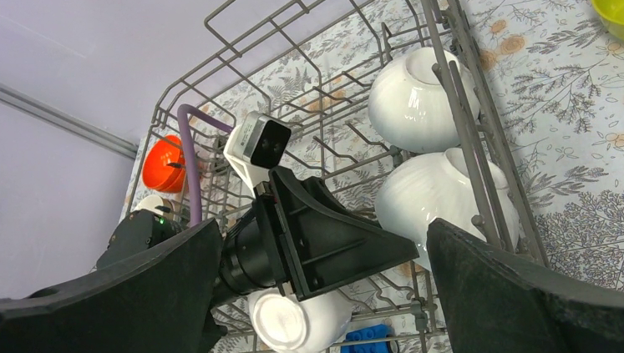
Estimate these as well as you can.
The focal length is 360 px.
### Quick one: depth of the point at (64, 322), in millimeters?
Approximately 63 mm

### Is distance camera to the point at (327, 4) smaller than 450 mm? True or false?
False

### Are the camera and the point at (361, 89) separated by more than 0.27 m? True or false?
True

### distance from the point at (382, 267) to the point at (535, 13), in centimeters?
Approximately 40.1 cm

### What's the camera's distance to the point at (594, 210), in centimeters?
Approximately 32.2 cm

